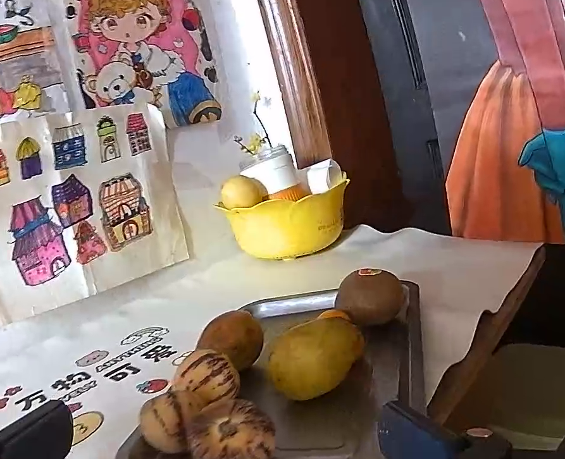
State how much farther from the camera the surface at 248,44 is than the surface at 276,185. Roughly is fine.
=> Roughly 13 cm.
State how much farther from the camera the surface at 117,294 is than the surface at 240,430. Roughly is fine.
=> Roughly 40 cm.
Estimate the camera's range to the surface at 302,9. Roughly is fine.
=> It's 76 cm away.
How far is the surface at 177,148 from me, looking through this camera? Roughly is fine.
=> Depth: 74 cm.
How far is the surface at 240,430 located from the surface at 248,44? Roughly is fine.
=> roughly 74 cm
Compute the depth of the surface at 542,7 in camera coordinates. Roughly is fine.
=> It's roughly 69 cm from the lens.
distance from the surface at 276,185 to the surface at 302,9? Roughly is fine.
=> Roughly 33 cm in a straight line.
